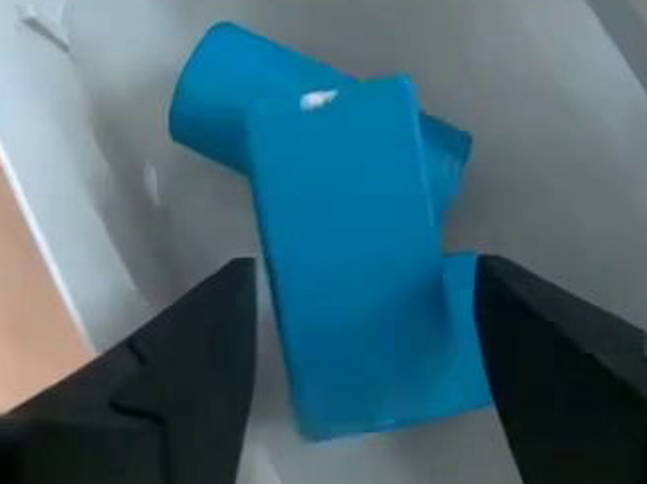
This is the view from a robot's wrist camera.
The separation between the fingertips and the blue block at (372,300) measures 0.4 centimeters.
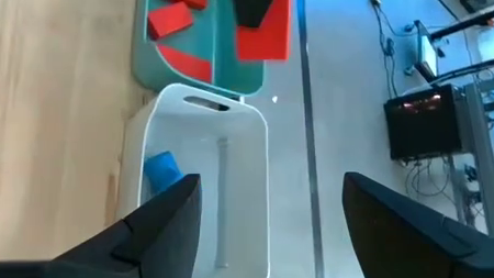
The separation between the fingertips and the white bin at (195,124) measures 33.3 centimeters.
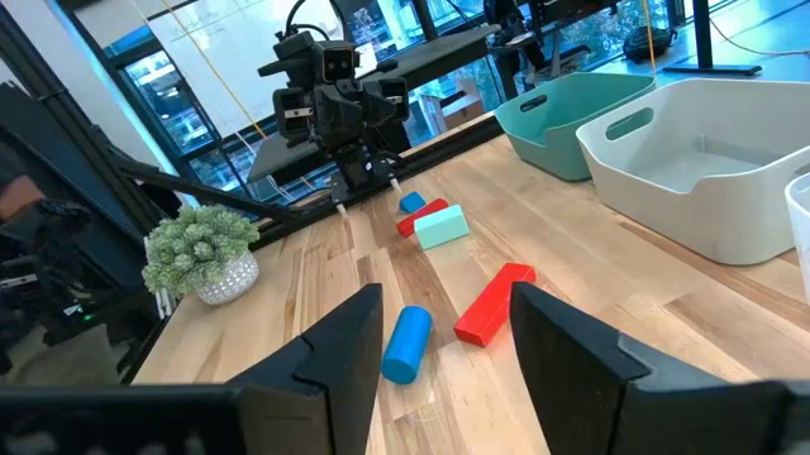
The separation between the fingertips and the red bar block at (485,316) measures 24.6 centimeters.
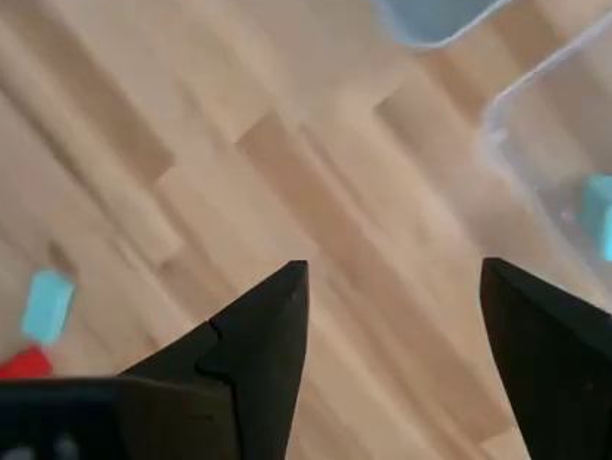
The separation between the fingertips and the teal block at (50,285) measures 40.3 centimeters.
